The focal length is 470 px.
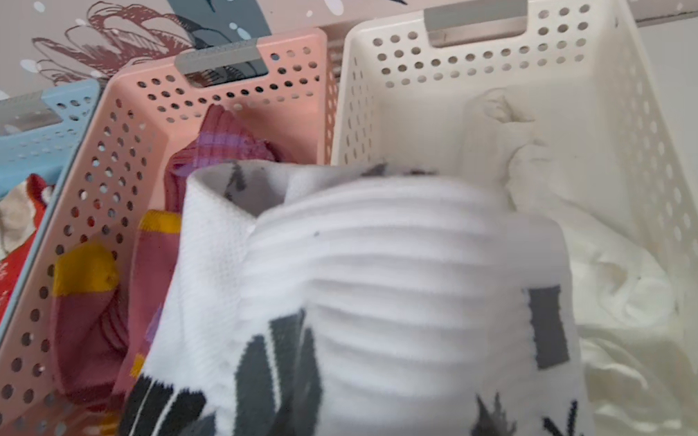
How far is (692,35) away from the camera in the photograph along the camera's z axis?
1.205 ft

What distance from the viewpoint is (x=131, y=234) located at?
0.43 meters

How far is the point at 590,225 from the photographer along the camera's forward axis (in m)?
0.29

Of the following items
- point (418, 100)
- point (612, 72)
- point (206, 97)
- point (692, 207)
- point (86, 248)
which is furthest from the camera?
point (206, 97)

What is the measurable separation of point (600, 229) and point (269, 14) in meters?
0.35

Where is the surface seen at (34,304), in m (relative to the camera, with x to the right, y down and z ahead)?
(-0.215, 0.052, 0.347)

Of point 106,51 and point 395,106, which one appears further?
point 106,51

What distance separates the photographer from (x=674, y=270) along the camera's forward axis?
0.27 meters

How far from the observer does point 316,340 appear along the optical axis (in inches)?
2.96

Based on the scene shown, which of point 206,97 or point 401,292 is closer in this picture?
point 401,292

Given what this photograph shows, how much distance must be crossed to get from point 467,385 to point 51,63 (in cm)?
59.2

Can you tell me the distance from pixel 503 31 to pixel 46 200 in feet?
1.44

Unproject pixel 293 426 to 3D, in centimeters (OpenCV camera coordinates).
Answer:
(-0.8, 2.8, 7.4)

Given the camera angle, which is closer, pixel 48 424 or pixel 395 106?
pixel 48 424

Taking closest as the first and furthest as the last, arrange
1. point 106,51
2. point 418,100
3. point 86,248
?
1. point 86,248
2. point 418,100
3. point 106,51

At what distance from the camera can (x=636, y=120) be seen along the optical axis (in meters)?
0.30

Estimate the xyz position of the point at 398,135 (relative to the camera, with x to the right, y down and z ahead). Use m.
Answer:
(0.045, -0.069, 0.403)

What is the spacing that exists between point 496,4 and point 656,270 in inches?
8.05

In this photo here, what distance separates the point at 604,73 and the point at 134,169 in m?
0.42

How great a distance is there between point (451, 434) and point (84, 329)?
36.1 cm

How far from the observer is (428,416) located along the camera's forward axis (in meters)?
0.07

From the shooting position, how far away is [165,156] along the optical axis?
478mm

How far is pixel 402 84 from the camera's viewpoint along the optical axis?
0.41m
